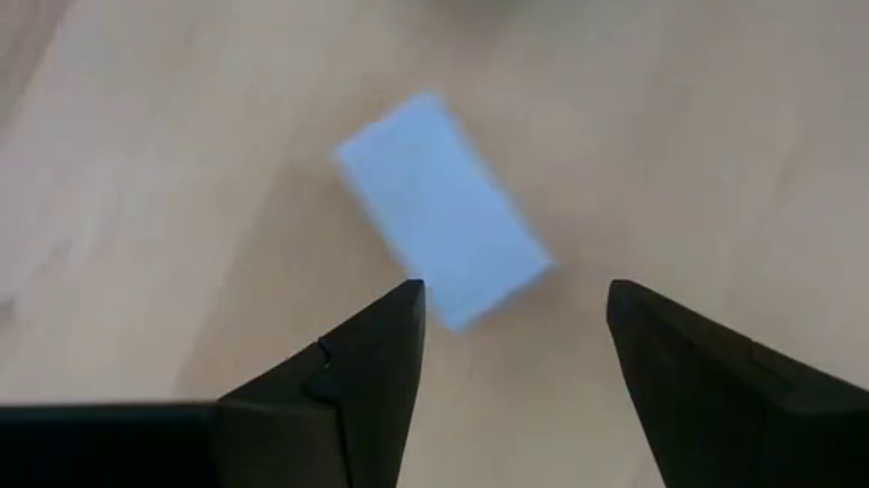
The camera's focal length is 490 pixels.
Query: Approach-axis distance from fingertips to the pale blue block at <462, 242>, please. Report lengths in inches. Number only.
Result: 1.4
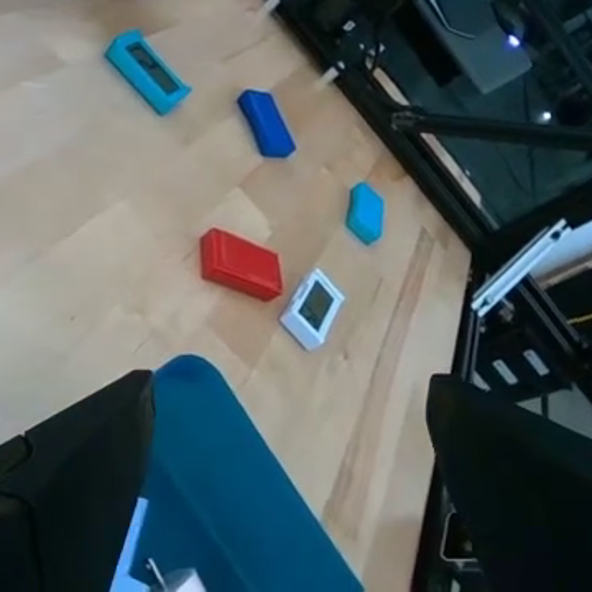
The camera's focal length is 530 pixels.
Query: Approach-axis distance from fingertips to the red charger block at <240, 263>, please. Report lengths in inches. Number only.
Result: 10.3
